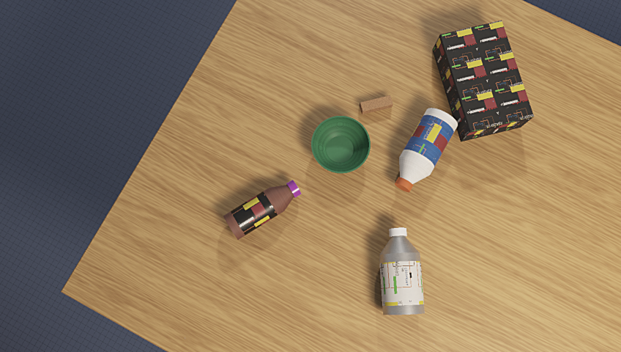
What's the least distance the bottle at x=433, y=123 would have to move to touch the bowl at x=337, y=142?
Roughly 54 mm.

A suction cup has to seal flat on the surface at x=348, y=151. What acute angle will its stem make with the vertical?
Roughly 1°.

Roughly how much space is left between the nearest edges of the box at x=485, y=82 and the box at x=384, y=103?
Roughly 106 mm.

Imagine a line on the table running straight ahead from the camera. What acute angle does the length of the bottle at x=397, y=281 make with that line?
Roughly 4°.

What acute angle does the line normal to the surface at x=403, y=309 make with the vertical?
Roughly 8°.

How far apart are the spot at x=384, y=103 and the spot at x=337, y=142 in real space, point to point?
Roughly 114 mm.

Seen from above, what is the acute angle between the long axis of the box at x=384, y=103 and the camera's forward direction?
Roughly 74°.

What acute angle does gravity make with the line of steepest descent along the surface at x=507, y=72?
Roughly 90°.

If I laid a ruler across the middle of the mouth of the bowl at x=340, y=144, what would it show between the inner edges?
Roughly 100 mm.

